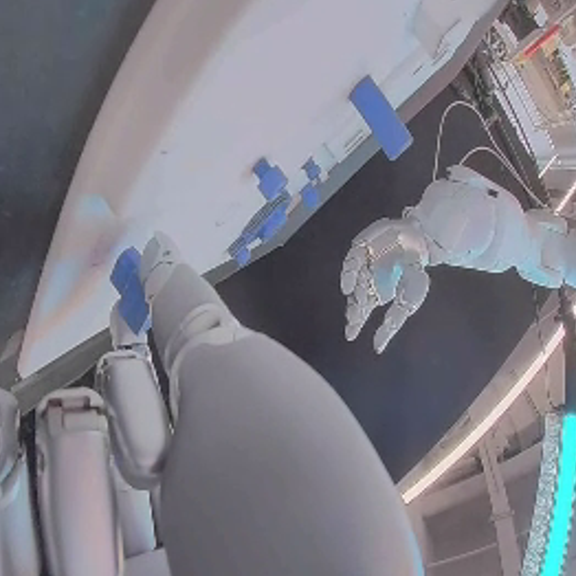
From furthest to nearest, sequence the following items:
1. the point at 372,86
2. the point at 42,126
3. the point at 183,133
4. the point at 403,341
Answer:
the point at 403,341 > the point at 372,86 > the point at 183,133 > the point at 42,126

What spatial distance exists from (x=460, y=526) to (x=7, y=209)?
142.31 inches

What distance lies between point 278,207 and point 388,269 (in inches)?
6.86

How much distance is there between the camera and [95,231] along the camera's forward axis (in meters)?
0.094

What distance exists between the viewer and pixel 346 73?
13.1 cm

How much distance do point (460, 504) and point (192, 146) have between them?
3.719 metres

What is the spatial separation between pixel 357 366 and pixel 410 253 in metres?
0.976

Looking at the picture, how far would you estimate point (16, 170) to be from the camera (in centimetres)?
5.3

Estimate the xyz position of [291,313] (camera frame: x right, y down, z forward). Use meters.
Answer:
(0.014, 0.082, 1.234)

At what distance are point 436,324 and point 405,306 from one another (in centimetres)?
109.4

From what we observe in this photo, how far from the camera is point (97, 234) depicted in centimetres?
9.6

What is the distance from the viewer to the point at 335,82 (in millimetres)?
130

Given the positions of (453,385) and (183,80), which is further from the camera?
(453,385)

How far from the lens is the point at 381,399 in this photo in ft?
4.351

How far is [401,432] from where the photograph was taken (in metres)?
1.356

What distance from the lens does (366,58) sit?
13.5 centimetres

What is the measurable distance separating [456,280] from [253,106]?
1.462 metres

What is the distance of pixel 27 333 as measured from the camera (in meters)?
0.100

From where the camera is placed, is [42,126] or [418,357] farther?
[418,357]

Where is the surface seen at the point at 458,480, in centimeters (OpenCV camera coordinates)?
(204.9, 158.1, 288.9)

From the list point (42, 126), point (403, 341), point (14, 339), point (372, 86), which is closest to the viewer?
point (42, 126)

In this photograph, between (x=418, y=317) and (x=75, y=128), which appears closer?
(x=75, y=128)

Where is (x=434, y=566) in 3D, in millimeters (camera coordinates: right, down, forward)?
(1625, 2044, 2304)
